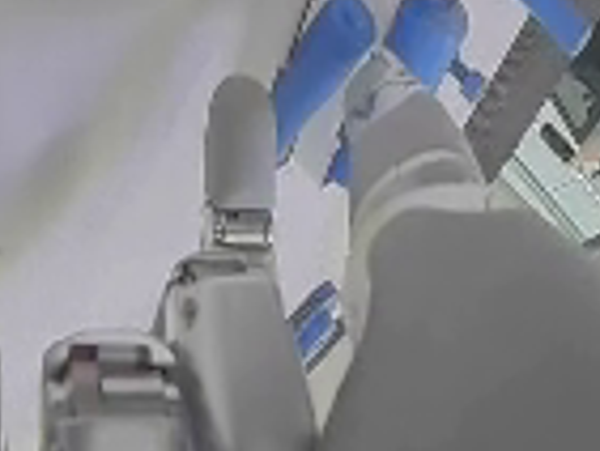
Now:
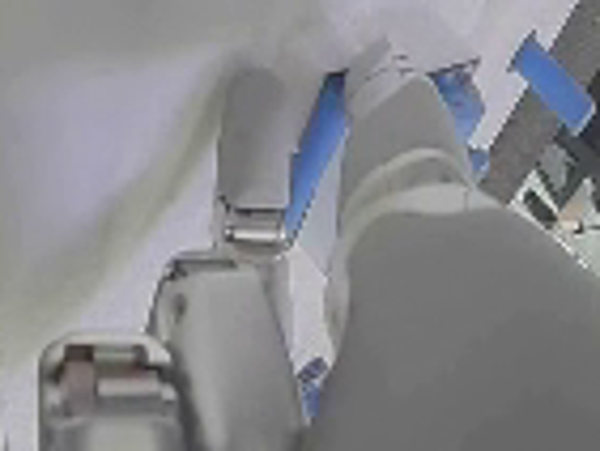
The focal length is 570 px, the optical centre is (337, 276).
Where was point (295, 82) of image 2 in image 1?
[279, 1]
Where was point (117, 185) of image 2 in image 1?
[107, 116]
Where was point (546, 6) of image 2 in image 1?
out of view
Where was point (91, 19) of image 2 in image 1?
out of view
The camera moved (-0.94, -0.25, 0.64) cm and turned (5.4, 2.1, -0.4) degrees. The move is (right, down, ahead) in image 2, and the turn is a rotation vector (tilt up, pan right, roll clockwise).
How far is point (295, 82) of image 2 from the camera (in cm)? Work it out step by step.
In image 1: (279, 1)
Lens distortion: too large to triangulate
Depth: about 13.0 cm
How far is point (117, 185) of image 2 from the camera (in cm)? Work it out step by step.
In image 1: (107, 116)
Lens distortion: too large to triangulate
Depth: about 10.7 cm
